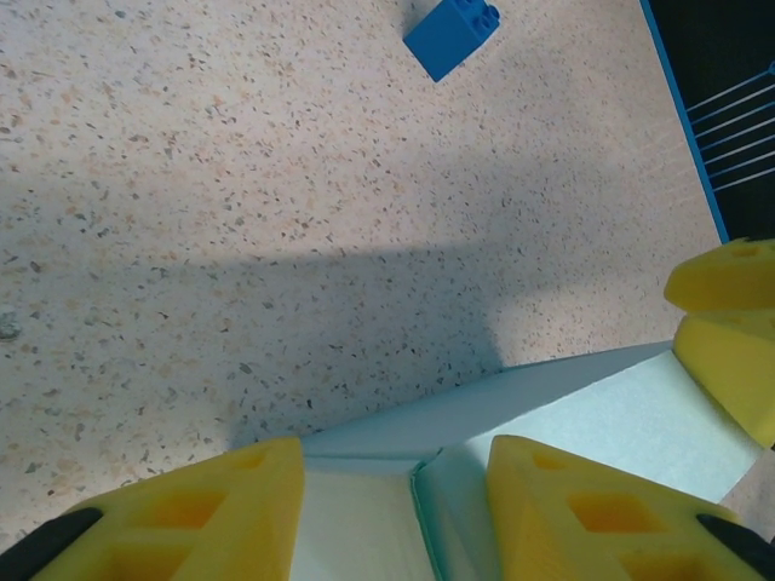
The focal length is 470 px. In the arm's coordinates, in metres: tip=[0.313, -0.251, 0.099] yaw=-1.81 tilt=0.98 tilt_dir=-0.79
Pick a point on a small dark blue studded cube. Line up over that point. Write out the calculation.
Small dark blue studded cube: pixel (451, 34)
Going straight down, the gripper lands at: (393, 463)
Error right in the picture ≈ 0.090 m
Error up in the picture ≈ 0.221 m
Picture right, in the arm's axes = (cos(yaw), sin(yaw)) = (cos(-1.81), sin(-1.81)) = (-0.237, -0.972)
Picture up, in the arm's axes = (-sin(yaw), cos(yaw)) = (0.972, -0.237)
Move = error right · picture right + error up · picture up = 0.090 · (-0.237, -0.972) + 0.221 · (0.972, -0.237) = (0.193, -0.140) m
Target = tip + move = (0.313, -0.251) + (0.193, -0.140) = (0.506, -0.391) m
Distance to move = √(0.193² + (-0.140)²) = 0.238 m
Lined up before the move (within 0.02 m)? 0.238 ≥ 0.02, so no
